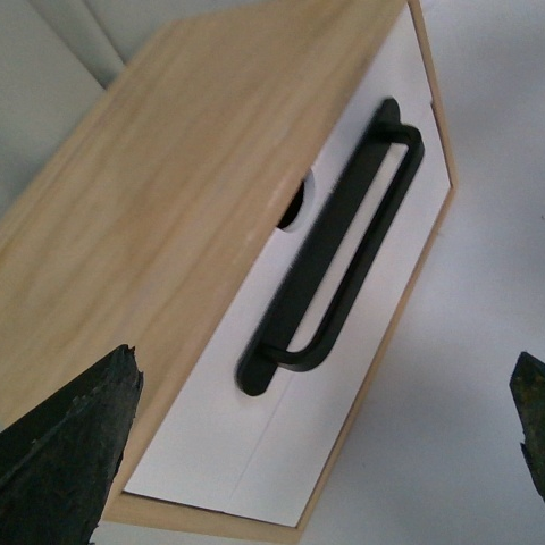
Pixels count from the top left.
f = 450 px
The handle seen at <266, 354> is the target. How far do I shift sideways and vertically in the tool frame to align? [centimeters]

1.4 centimeters left / 8.0 centimeters down

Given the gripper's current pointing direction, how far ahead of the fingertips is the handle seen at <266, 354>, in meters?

0.104 meters

